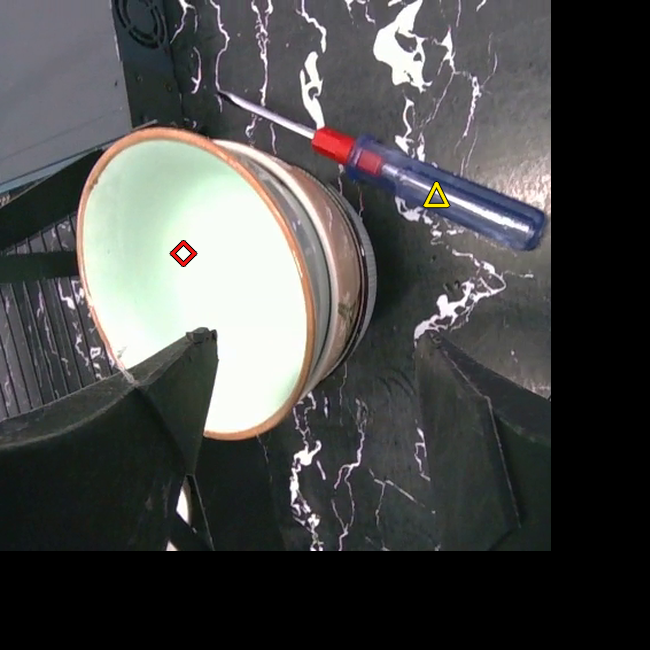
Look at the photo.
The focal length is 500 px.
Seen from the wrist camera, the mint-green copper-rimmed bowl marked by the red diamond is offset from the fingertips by 2.3 inches to the left.
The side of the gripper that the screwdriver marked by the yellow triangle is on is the right.
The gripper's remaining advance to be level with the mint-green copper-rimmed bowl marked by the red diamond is 2.5 inches.
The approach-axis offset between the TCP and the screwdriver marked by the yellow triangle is 3.6 inches.
